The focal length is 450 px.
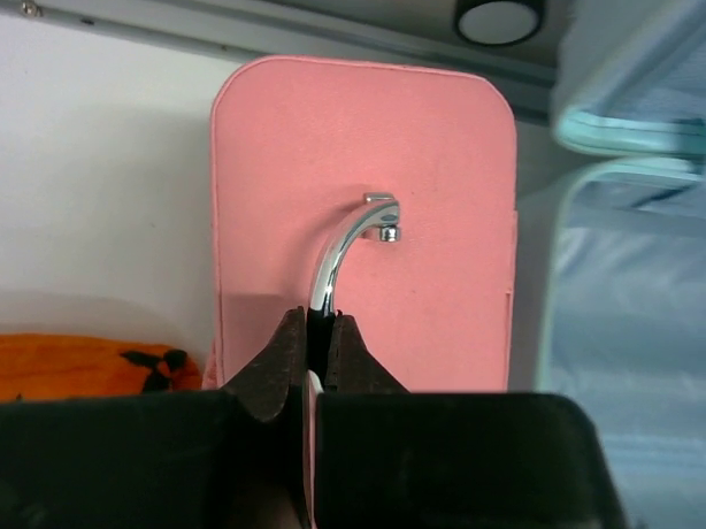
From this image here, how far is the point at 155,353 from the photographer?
284 mm

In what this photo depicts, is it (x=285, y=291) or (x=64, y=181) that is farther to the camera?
(x=64, y=181)

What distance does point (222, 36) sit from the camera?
1.110 ft

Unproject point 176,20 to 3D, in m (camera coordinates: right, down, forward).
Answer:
(-0.132, -0.183, 0.334)

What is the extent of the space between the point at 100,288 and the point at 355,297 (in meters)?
0.23

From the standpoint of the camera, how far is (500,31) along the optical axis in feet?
0.89

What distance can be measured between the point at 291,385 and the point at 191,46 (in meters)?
0.33

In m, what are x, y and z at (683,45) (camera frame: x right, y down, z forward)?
(0.154, -0.102, 0.209)

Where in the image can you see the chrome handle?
(342, 250)

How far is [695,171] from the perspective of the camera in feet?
0.83

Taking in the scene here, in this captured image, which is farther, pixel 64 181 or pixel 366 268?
pixel 64 181

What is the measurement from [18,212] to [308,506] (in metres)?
0.34

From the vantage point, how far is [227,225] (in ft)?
0.54

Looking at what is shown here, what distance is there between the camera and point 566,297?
13.79 inches

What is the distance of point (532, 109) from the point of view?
379 mm

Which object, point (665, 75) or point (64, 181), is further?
point (64, 181)

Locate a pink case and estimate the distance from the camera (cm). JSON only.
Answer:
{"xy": [415, 139], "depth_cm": 17.6}

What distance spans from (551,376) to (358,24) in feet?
1.03

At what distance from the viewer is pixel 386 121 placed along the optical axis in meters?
0.17
